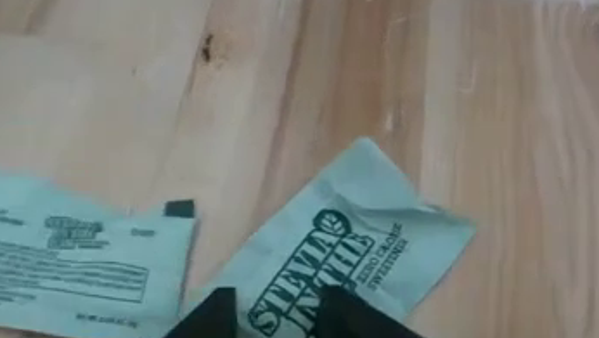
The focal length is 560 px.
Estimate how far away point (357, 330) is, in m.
0.086
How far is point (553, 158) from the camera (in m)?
0.098
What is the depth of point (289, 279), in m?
0.093
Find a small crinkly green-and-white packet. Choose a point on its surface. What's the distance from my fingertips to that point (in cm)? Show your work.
Where the fingertips would meet: pixel (286, 314), depth: about 11.0 cm
Small crinkly green-and-white packet: pixel (28, 260), depth: about 10.0 cm
Ahead = object depth - fingertip depth = 10.0 - 11.0 = -1.0 cm
Right of the fingertips: about -4.7 cm
Down from the fingertips: about -1.1 cm
Total distance = sqrt(ahead^2 + right^2 + down^2) = sqrt((-1.0)^2 + (-4.7)^2 + (-1.1)^2) = 4.9 cm
